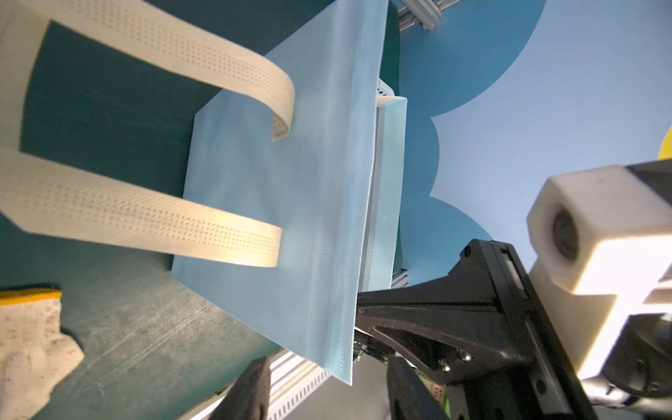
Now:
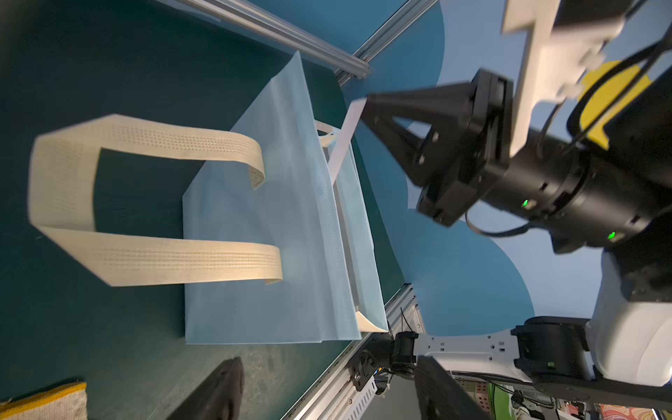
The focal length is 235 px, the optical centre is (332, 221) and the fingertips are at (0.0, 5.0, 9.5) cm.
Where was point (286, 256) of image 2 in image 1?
[288, 238]
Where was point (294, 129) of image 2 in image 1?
[347, 80]
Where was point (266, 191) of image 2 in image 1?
[286, 148]
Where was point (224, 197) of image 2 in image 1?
[236, 136]
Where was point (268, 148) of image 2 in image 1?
[305, 94]
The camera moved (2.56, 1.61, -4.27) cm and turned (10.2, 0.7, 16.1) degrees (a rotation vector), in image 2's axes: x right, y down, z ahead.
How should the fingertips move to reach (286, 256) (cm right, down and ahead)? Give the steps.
Match in image 1: (288, 238)
Lens distortion: small
With the camera's turn undone = (288, 238) rotated by (-10.2, -0.7, -16.1) degrees = (296, 293)
Parallax in y = 293 − 256 = 37 px
Pixels from centre = 293 − 221 = 72 px
Depth = (focal length × move down − pixels from centre × move ahead) / parallax = (235 × 1.61 − 72 × (-4.27)) / 37 = (378.35 − (-307.44)) / 37 = 685.79 / 37 = 18.5 cm
Right of the camera ≈ -3.6 cm
Down from the camera ≈ 2.5 cm
From the fingertips = (right, down, depth) − fingertips = (-3.6, 2.5, 18.5) − (0.0, 5.0, 9.5) = (-3.6, -2.5, 9.0) cm
Between the fingers? no
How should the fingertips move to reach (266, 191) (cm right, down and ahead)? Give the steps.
Match in image 1: (286, 148)
Lens distortion: small
With the camera's turn undone = (286, 148) rotated by (-10.2, -0.7, -16.1) degrees = (272, 207)
Parallax in y = 207 − 191 = 16 px
Pixels from centre = 207 − 221 = -14 px
Depth = (focal length × move down − pixels from centre × move ahead) / parallax = (235 × 1.61 − (-14) × (-4.27)) / 16 = (378.35 − 59.78) / 16 = 318.57 / 16 = 19.9 cm
Right of the camera = (x − centre x) × depth / focal length = (266 − 332) × 19.9 / 235 = -5.6 cm
Down from the camera = (y − centre y) × depth / focal length = (191 − 221) × 19.9 / 235 = -2.5 cm
From the fingertips = (right, down, depth) − fingertips = (-5.6, -2.5, 19.9) − (0.0, 5.0, 9.5) = (-5.6, -7.5, 10.4) cm
Between the fingers? no
